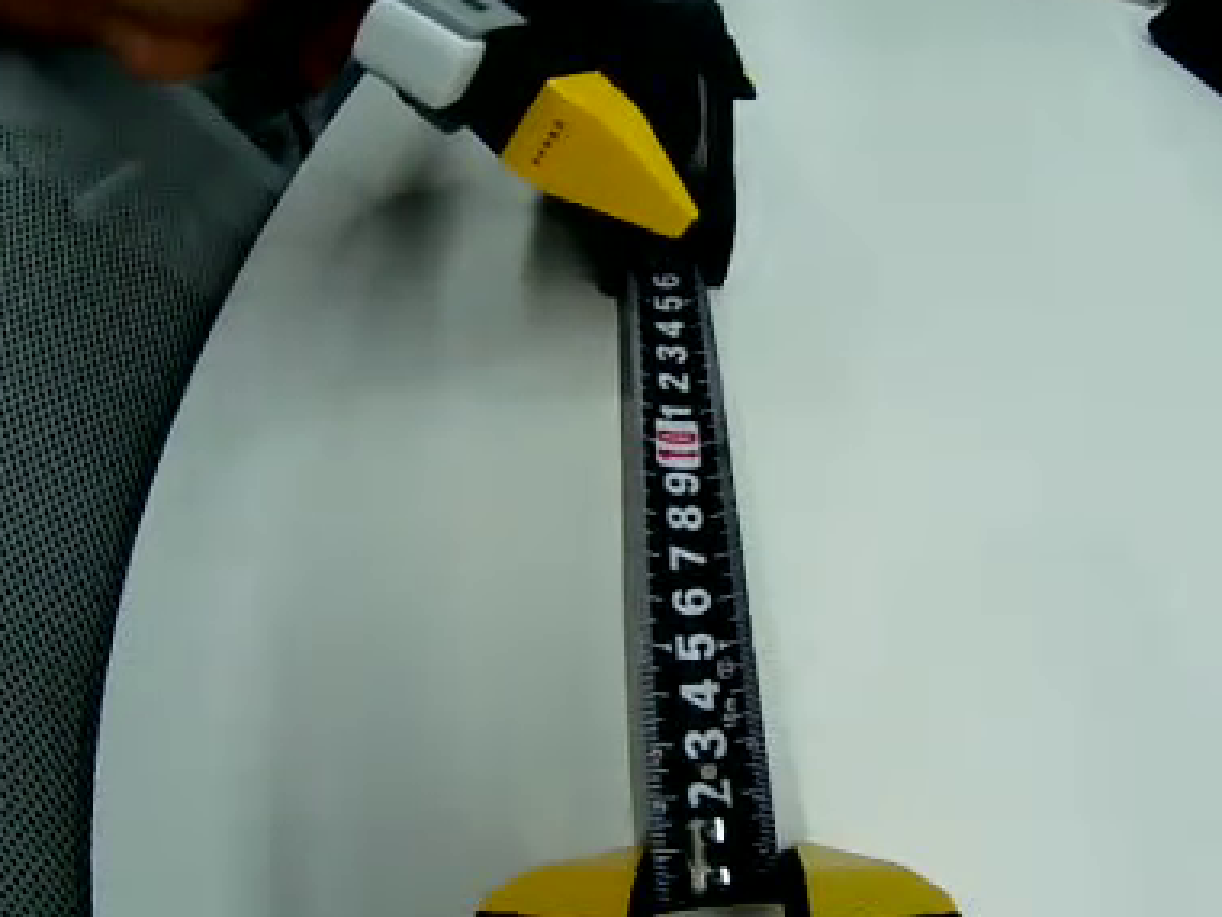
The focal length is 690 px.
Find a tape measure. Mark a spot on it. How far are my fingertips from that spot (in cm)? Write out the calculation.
Where the fingertips would meet: pixel (718, 843), depth ≈ 12.5 cm
Tape measure: pixel (712, 847), depth ≈ 11.3 cm
Ahead = object depth − fingertip depth = 11.3 − 12.5 = -1.2 cm
Right of the fingertips ≈ -0.2 cm
Down from the fingertips ≈ -0.5 cm
Distance = √(ahead² + right² + down²) = √((-1.2)² + (-0.2)² + (-0.5)²) = 1.3 cm
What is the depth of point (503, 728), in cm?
13.9
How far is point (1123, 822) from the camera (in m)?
0.12
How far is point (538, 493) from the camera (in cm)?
16.6
